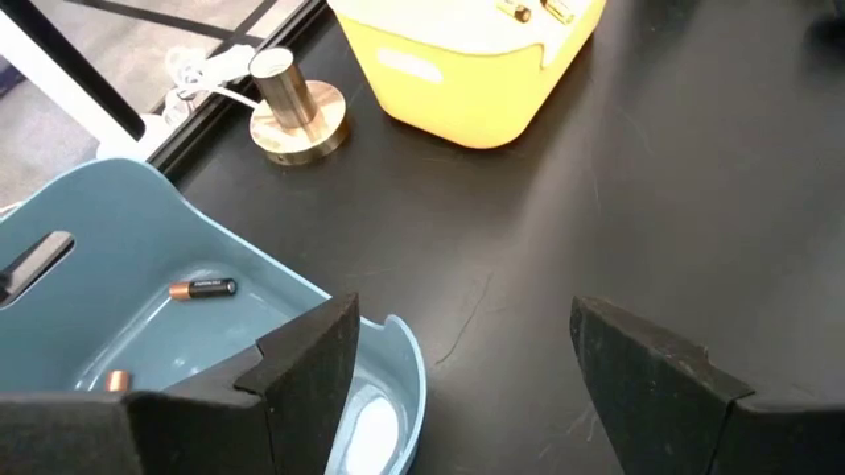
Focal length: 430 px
If someone slid the yellow bin at pixel (462, 66) over to the blue bin at pixel (147, 238), would it travel up or down in the frame?

down

Which lateral direction decreases the gripper's distance from the blue bin at pixel (147, 238)?

left

Look at the yellow bin at pixel (462, 66): is the blue bin at pixel (147, 238) to its left or its right in the photo?

left

